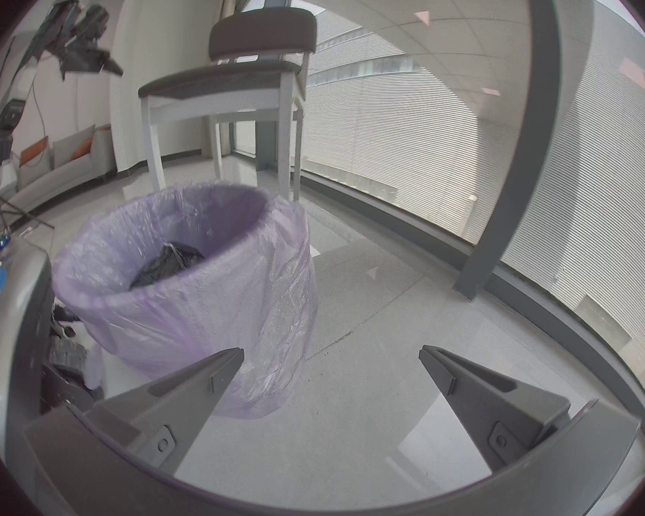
> what depth is pixel x=374, y=208 at
Give it in centimeters. Spell it out.
Sixty-eight centimetres.
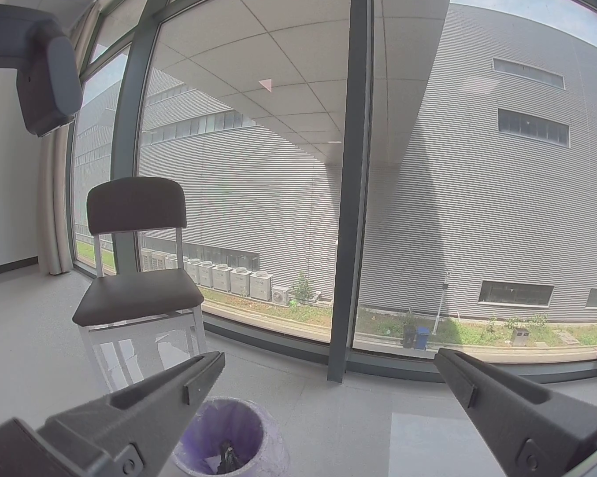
> what depth is pixel x=343, y=397 at
Give it in centimeters. Spell it out.
Seventy-five centimetres.
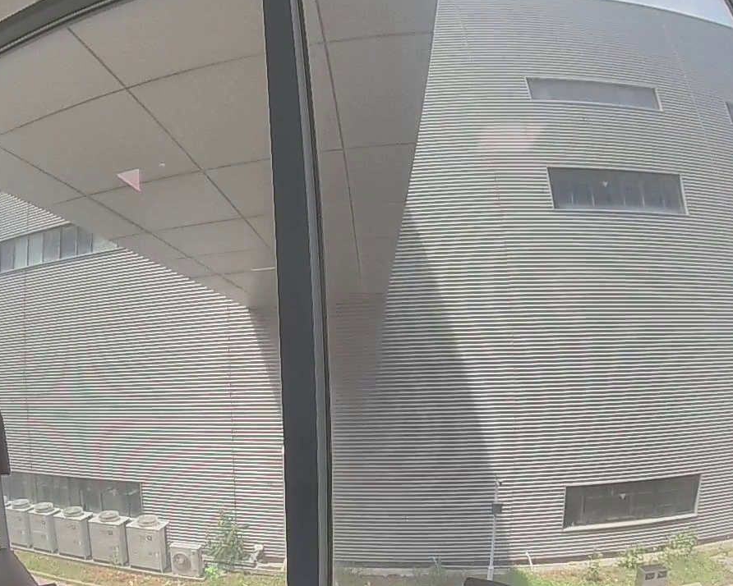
> what depth is pixel x=55, y=314 at
Give it in centimeters. Spell it out.
Ninety-three centimetres.
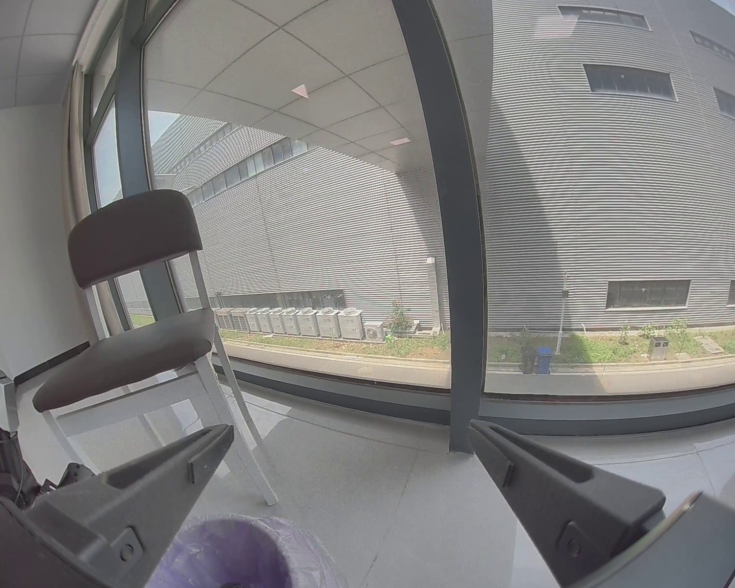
> what depth is pixel x=547, y=202 at
Give it in centimeters. Spell it out.
Forty-six centimetres.
